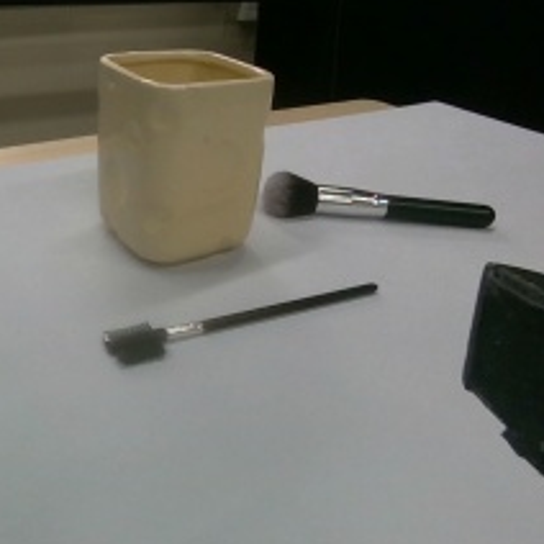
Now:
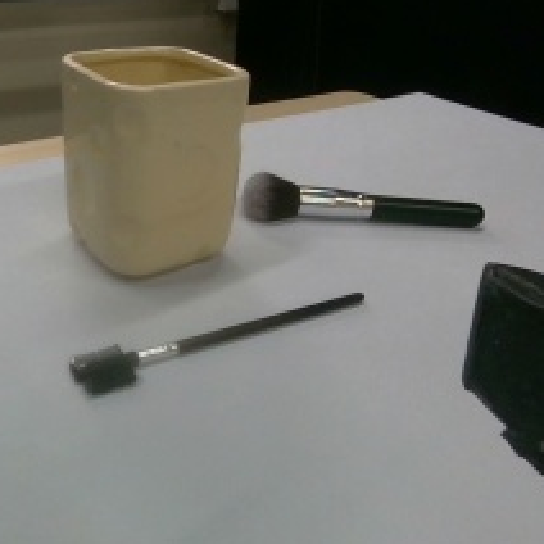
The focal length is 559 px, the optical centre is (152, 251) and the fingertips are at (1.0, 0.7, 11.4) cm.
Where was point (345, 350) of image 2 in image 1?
[358, 334]
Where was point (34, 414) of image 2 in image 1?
[71, 381]
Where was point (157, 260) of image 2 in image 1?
[184, 248]
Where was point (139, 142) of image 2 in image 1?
[172, 136]
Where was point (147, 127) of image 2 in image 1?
[179, 122]
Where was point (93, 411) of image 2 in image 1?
[125, 381]
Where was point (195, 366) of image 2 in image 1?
[219, 343]
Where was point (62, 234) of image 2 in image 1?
[94, 224]
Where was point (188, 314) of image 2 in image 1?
[212, 298]
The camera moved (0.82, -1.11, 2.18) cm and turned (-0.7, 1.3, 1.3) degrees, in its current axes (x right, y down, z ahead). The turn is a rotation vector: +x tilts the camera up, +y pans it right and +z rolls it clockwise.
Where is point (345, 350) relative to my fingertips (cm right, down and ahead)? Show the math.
In image 1: (358, 334)
Lens distortion: small
Corrected for the turn = (358, 334) rotated by (0.7, -1.3, -1.3) degrees = (345, 322)
Parallax in y = 322 - 350 = -28 px
Pixels from centre = 322 - 251 = 71 px
Depth = (focal length * move down - pixels from centre * move ahead) / parallax = (559 * (-1.11) - 71 * 2.18) / (-28) = (-620.49 - 154.78) / (-28) = -775.27 / (-28) = 27.7 cm
Right of the camera = (x - centre x) * depth / focal length = (345 - 152) * 27.7 / 559 = 9.6 cm
Down from the camera = (y - centre y) * depth / focal length = (350 - 251) * 27.7 / 559 = 4.9 cm
From the fingertips = (right, down, depth) - fingertips = (9.6, 4.9, 27.7) - (1.0, 0.7, 11.4) = (8.6, 4.2, 16.3) cm
Is that point where the fingertips would close? no
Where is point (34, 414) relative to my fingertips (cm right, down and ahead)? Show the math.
In image 1: (71, 381)
Lens distortion: small
Corrected for the turn = (71, 381) rotated by (0.7, -1.3, -1.3) degrees = (61, 376)
Parallax in y = 376 - 414 = -38 px
Pixels from centre = 376 - 251 = 125 px
Depth = (focal length * move down - pixels from centre * move ahead) / parallax = (559 * (-1.11) - 125 * 2.18) / (-38) = (-620.49 - 272.5) / (-38) = -892.99 / (-38) = 23.5 cm
Right of the camera = (x - centre x) * depth / focal length = (34 - 152) * 23.5 / 559 = -5.0 cm
Down from the camera = (y - centre y) * depth / focal length = (414 - 251) * 23.5 / 559 = 6.9 cm
From the fingertips = (right, down, depth) - fingertips = (-5.0, 6.9, 23.5) - (1.0, 0.7, 11.4) = (-6.0, 6.2, 12.1) cm
Is that point where the fingertips would close? no
